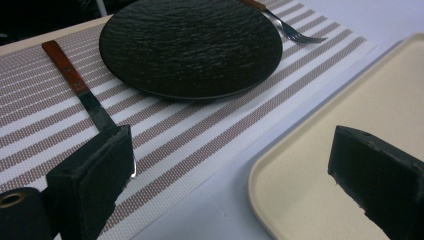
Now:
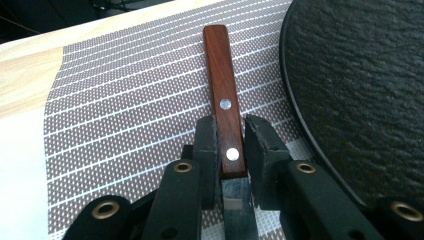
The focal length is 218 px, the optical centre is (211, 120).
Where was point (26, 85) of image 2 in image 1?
out of view
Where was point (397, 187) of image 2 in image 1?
[147, 77]
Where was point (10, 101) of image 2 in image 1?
out of view
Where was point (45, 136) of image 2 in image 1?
out of view
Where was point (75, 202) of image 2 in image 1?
out of view
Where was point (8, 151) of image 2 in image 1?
out of view
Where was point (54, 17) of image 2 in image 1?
out of view
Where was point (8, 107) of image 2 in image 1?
out of view
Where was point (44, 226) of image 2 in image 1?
out of view
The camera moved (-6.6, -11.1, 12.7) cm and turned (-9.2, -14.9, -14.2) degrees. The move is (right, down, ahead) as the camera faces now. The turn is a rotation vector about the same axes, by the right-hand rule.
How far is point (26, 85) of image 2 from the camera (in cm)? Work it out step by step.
In image 1: out of view, so can't triangulate
Estimated depth ~ 15.6 cm
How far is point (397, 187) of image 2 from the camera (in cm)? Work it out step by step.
In image 1: (147, 77)
Lens distortion: small
Without the rotation = (147, 77) rotated by (9.2, 14.9, 14.2) degrees = (220, 34)
Shift in x = 220 - 397 = -177 px
Pixels from centre = 220 - 211 = 9 px
Depth = (focal length * move right - pixels from centre * move ahead) / shift = (218 * (-6.6) - 9 * 12.7) / (-177) = (-1438.8 - 114.3) / (-177) = -1553.1 / (-177) = 8.8 cm
